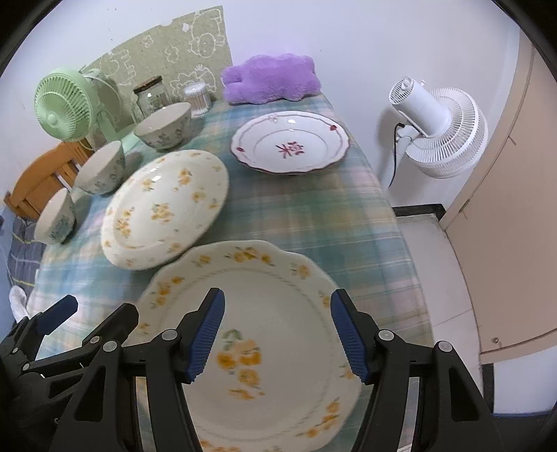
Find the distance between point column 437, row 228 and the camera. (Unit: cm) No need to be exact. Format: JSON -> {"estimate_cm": 103}
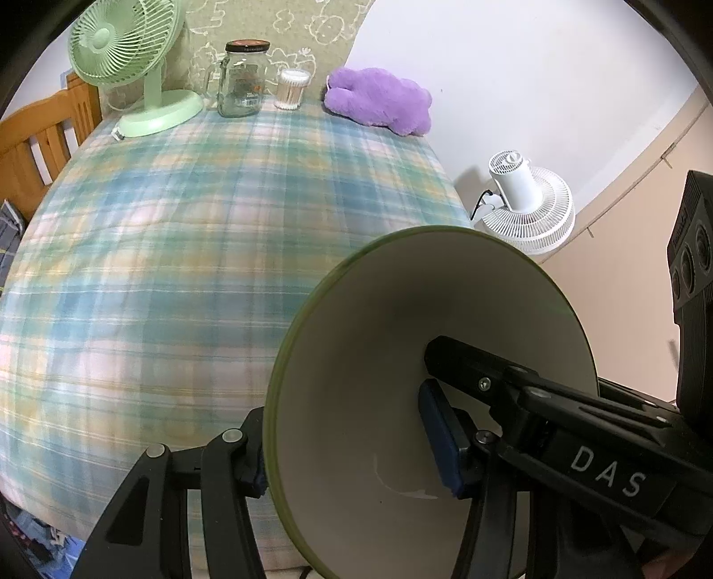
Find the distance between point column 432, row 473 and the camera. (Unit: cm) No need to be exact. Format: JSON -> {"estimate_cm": 11}
